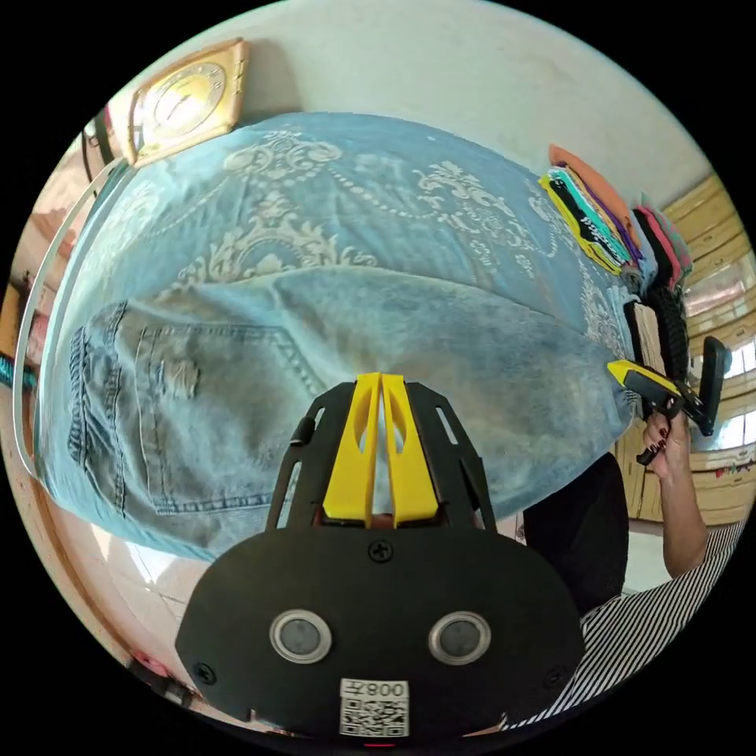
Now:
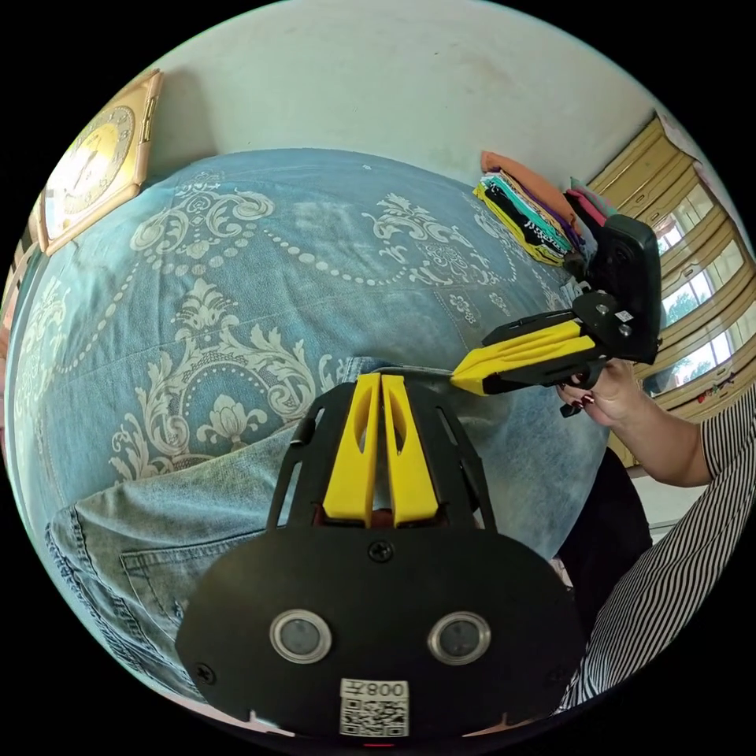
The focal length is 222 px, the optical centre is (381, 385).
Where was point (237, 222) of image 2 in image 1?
[310, 161]
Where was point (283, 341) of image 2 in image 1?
[323, 233]
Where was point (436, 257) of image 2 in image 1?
[471, 212]
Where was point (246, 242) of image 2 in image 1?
[314, 174]
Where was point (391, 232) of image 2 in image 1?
[434, 187]
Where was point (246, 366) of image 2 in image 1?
[292, 242]
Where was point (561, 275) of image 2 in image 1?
[613, 280]
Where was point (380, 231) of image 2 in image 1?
[425, 184]
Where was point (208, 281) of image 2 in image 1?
[281, 192]
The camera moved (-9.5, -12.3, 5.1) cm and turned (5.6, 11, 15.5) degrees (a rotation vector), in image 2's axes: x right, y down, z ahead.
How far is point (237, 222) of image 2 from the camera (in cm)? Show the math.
In image 1: (310, 161)
Lens distortion: too large to triangulate
Depth by eye ≈ 26.8 cm
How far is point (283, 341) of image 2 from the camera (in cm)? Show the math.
In image 1: (323, 233)
Lens distortion: too large to triangulate
Depth by eye ≈ 24.2 cm
